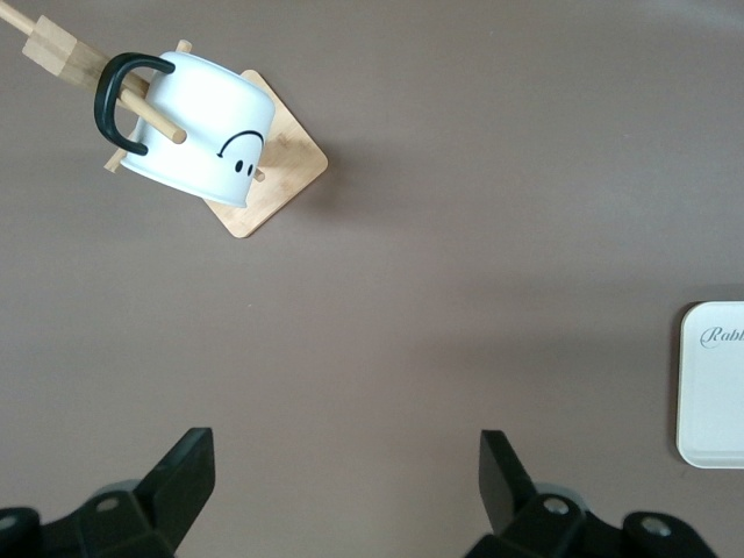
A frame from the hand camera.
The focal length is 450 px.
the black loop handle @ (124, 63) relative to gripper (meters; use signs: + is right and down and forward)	-0.144, -0.187, +0.126
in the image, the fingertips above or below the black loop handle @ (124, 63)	below
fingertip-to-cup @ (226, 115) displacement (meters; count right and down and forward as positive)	-0.090, -0.162, +0.151
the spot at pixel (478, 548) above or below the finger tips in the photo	below
